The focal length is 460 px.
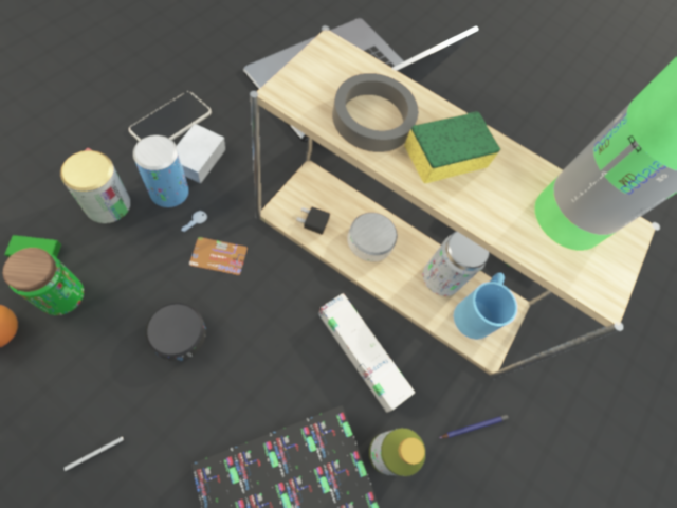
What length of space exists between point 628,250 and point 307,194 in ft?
1.699

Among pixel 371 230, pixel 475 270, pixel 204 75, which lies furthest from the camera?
pixel 204 75

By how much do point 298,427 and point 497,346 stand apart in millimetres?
359

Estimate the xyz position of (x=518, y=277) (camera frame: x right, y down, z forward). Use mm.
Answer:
(336, 44, 856)

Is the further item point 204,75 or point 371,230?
point 204,75

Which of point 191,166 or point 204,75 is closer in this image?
point 191,166

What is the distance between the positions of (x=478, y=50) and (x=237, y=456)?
3.341ft

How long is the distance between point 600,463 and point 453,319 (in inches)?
12.55

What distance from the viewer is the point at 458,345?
2.525ft

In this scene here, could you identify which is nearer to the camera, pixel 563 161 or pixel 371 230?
pixel 371 230

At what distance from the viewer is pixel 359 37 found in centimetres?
104.6

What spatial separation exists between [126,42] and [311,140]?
18.86 inches

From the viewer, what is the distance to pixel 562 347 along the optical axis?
580 millimetres

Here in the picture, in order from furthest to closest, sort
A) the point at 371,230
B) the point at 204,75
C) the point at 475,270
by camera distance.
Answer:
the point at 204,75 → the point at 371,230 → the point at 475,270

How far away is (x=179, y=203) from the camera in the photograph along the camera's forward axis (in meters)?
0.813

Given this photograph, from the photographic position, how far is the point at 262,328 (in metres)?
0.748

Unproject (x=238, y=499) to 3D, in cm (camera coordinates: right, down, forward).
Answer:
(-13.4, 32.9, 61.8)

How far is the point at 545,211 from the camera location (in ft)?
1.705

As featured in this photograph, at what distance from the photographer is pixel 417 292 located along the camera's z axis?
79.9 centimetres

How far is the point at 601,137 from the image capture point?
43.9 centimetres

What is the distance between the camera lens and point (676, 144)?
14.52 inches

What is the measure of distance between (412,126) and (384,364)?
36.6 cm

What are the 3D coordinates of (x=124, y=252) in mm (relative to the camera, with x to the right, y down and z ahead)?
(-359, -3, 769)
